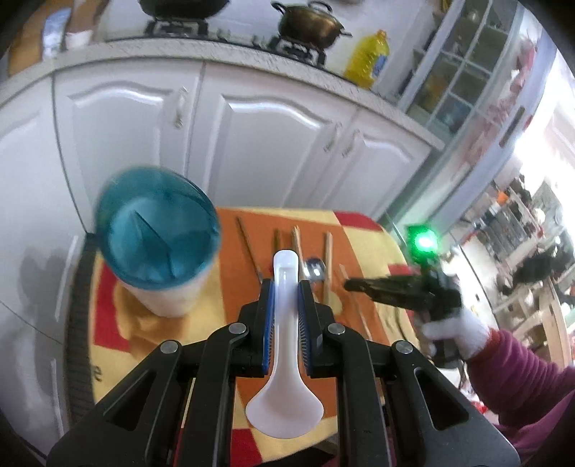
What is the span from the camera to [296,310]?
0.11 metres

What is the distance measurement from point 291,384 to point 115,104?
658 millimetres

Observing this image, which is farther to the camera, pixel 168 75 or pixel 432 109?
pixel 432 109

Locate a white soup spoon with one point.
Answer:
(286,402)

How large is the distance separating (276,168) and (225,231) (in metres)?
0.40

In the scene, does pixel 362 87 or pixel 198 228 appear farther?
pixel 362 87

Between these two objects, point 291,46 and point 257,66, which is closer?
point 257,66

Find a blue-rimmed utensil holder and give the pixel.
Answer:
(158, 241)

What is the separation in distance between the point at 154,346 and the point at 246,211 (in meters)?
0.28

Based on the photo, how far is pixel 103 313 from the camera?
0.20 meters

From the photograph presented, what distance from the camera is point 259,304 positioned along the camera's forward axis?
0.10m

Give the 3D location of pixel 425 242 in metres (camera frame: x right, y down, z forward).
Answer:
(0.167, 0.009, 0.224)

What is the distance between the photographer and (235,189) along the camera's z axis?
71.8cm

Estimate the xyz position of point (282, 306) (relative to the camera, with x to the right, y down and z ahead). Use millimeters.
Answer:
(-1, 38, 113)

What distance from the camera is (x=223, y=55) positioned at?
0.36 meters

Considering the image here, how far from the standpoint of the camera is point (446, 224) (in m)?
0.74

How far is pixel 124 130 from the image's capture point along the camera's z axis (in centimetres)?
43.5

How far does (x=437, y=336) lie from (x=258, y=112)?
61.2 centimetres

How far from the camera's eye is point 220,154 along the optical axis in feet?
1.96
